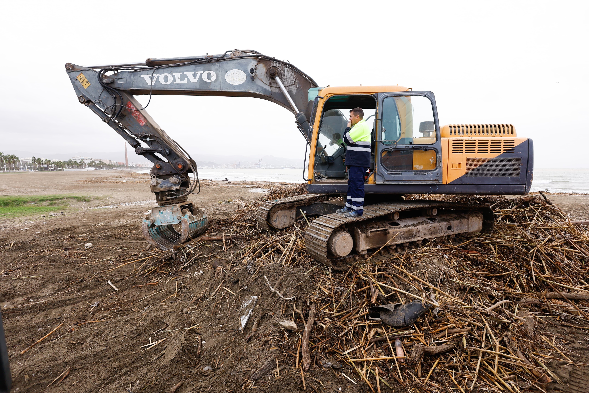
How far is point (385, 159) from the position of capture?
423cm

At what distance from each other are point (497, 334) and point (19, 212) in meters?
13.3

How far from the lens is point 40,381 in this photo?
246 centimetres

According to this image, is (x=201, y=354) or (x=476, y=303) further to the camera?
(x=476, y=303)

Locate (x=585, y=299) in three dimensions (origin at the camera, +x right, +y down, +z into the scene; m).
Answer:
(3.67, 1.30, 3.61)

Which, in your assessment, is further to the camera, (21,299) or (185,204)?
(185,204)

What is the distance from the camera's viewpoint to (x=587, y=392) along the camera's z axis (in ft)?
7.94

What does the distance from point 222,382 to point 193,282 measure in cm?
197

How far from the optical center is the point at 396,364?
2.54 m

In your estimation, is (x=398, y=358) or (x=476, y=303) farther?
(x=476, y=303)

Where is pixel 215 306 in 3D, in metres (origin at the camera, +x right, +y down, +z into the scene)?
(-0.96, 1.34, 3.49)

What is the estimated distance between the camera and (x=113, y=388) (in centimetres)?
236

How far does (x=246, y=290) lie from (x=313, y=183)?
1.89 meters

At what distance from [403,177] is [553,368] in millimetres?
2549

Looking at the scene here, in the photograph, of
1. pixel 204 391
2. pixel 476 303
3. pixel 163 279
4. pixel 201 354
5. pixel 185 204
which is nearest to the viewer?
pixel 204 391

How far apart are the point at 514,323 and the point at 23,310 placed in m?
5.77

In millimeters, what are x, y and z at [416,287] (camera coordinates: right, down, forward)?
(1395, 1046, 3277)

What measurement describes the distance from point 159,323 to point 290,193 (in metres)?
4.41

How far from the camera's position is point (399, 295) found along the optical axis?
3.20 meters

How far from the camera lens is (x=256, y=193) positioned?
15.6m

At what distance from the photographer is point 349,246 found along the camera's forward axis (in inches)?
144

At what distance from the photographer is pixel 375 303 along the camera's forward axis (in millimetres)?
3135

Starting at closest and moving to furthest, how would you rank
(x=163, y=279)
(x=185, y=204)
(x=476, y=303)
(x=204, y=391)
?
1. (x=204, y=391)
2. (x=476, y=303)
3. (x=163, y=279)
4. (x=185, y=204)
